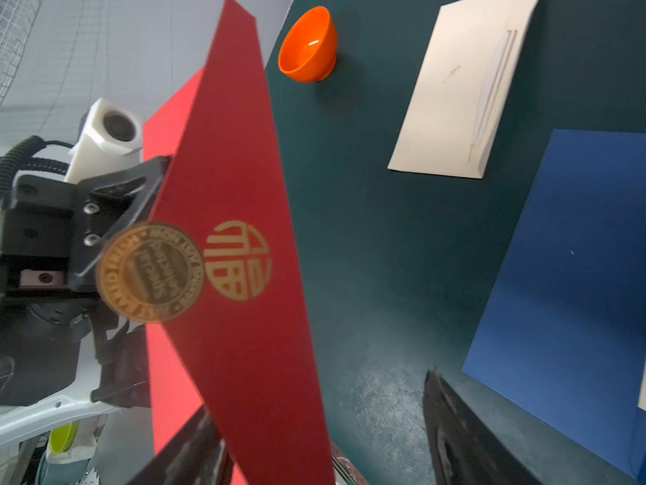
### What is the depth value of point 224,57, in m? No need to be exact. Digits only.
0.09

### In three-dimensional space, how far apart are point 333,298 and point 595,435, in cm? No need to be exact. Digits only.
24

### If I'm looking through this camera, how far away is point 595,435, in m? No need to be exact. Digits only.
0.18

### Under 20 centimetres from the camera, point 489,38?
no

